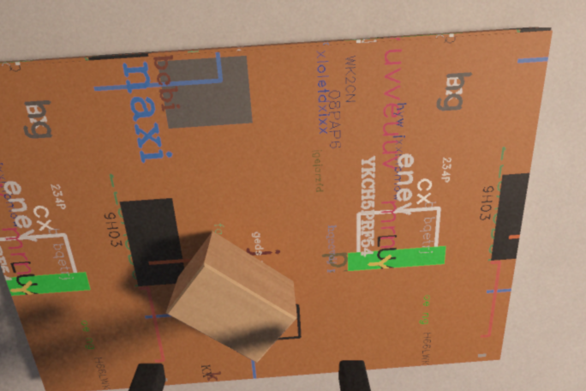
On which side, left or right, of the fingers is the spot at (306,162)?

Right.

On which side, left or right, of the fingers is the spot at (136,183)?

Left.

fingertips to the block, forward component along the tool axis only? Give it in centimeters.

Around 2.6 cm.

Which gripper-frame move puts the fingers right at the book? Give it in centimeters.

0.6 cm to the right, 4.9 cm up and 5.6 cm forward.

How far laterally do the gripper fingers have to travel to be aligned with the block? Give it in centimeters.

0.8 cm to the left.

